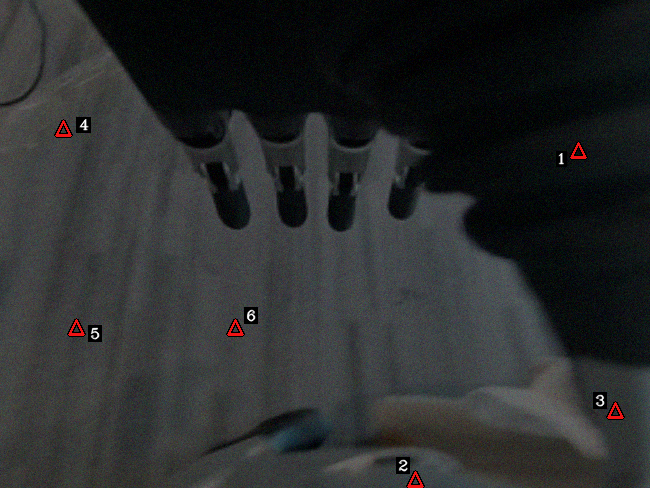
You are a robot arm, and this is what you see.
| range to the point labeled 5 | 53.5 cm |
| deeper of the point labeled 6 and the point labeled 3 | The point labeled 6 |
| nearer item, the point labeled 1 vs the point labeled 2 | The point labeled 1 |
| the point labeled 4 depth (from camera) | 69.2 cm |
